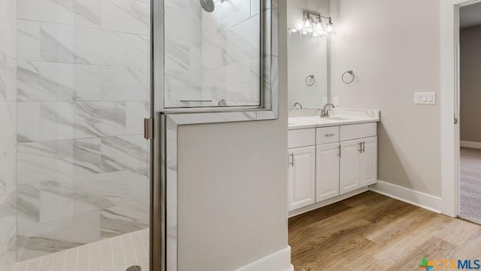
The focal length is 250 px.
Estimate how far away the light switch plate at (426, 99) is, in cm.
245.1
